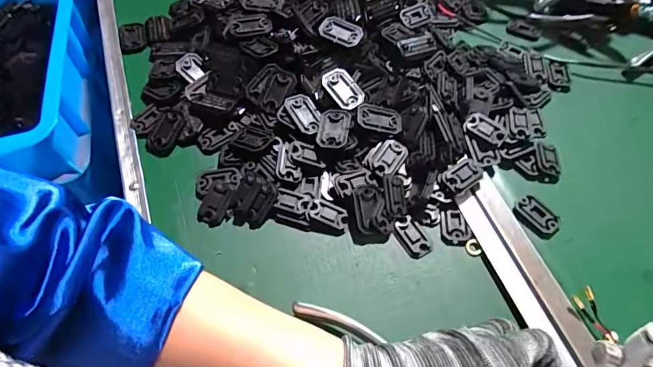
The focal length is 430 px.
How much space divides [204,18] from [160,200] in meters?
0.21

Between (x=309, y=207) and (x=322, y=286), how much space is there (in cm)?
6.6

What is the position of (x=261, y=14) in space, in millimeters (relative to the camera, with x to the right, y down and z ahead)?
(-67, -172, 435)

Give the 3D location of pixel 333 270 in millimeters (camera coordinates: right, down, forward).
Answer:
(6, 70, 341)

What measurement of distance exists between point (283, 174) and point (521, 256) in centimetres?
20.6

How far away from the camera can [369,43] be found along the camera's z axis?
43.5cm

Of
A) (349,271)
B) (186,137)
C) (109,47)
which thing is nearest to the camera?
(349,271)

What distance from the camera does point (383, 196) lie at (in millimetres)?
357

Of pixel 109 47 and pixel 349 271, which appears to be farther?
pixel 109 47

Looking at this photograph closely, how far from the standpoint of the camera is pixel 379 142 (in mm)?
383

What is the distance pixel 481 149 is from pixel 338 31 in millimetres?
178

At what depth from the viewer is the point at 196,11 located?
472mm

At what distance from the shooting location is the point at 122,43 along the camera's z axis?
17.95 inches

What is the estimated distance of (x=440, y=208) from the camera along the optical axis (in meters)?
0.36

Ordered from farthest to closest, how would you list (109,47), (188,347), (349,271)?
1. (109,47)
2. (349,271)
3. (188,347)

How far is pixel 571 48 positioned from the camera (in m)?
0.47

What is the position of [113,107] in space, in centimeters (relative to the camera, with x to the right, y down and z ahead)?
(-20.8, -7.4, 41.8)

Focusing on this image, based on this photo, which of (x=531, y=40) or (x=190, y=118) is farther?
(x=531, y=40)

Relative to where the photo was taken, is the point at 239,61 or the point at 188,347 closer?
the point at 188,347

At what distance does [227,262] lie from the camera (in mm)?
344

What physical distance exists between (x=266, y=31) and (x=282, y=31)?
0.056 ft

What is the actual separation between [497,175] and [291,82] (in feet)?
0.68

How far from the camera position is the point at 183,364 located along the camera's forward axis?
244 mm
